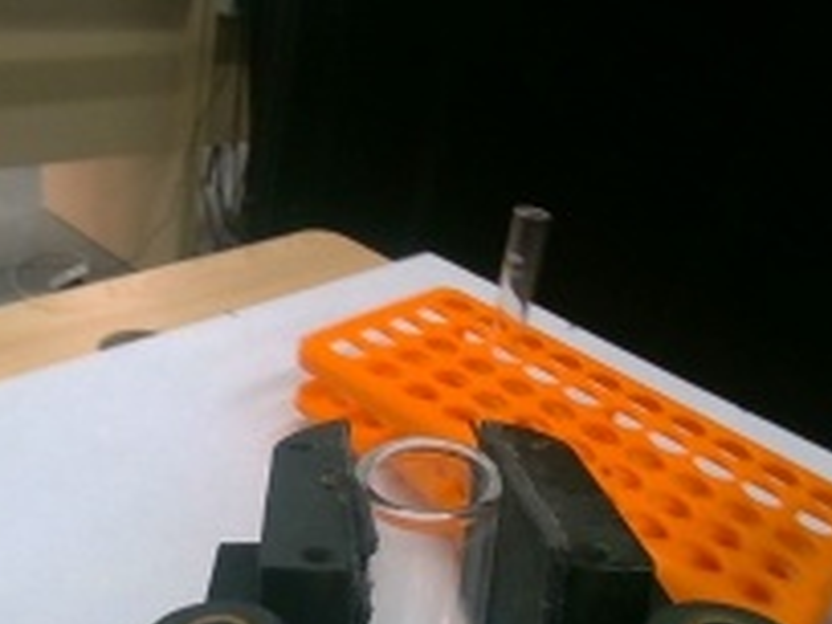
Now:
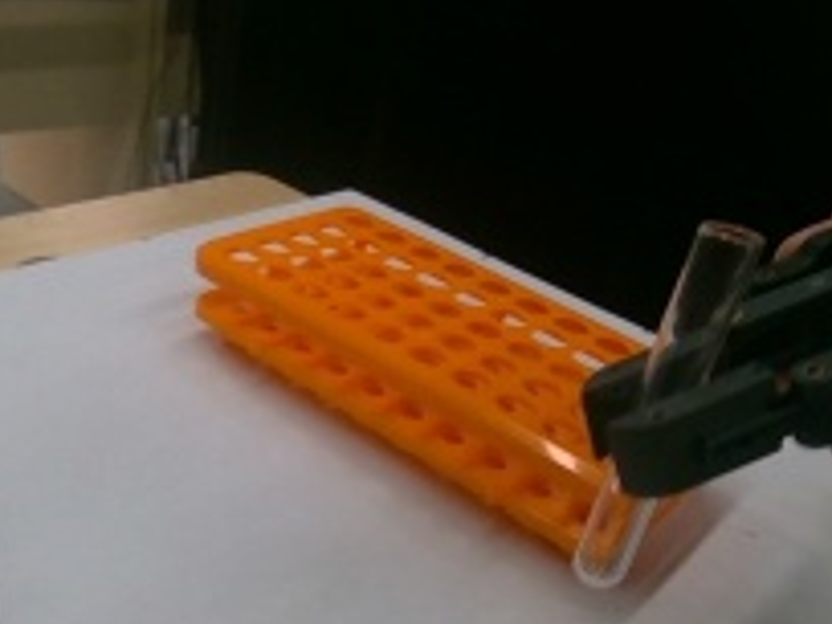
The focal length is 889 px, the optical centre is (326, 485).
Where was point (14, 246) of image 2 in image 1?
[97, 319]
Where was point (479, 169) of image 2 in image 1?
[534, 207]
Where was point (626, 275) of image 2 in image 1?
[686, 318]
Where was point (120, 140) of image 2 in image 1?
[166, 169]
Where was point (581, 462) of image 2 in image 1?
[722, 593]
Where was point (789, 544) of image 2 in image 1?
out of view
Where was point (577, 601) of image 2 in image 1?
out of view
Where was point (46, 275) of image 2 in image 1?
[138, 358]
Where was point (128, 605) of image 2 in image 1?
out of view
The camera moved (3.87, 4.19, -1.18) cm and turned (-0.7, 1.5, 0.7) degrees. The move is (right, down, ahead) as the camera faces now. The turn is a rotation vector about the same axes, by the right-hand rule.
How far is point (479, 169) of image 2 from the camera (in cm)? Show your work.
Same point in image 1: (534, 207)
Lens distortion: small
With the camera's turn undone = (534, 207) rotated by (0.7, -1.5, -0.7) degrees = (507, 194)
Parallax in x = 507 - 479 = 28 px
Pixels from centre = 507 - 326 = 181 px
Depth = (focal length * move right - pixels from centre * move ahead) / parallax = (889 * 3.87 - 181 * (-1.18)) / 28 = (3440.43 - (-213.58)) / 28 = 3654.01 / 28 = 130.5 cm
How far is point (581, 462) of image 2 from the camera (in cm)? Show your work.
Same point in image 1: (722, 593)
Lens distortion: small
With the camera's turn undone = (722, 593) rotated by (0.7, -1.5, -0.7) degrees = (695, 576)
Parallax in x = 695 - 581 = 114 px
Pixels from centre = 695 - 326 = 369 px
Depth = (focal length * move right - pixels from centre * move ahead) / parallax = (889 * 3.87 - 369 * (-1.18)) / 114 = (3440.43 - (-435.42)) / 114 = 3875.85 / 114 = 34.0 cm
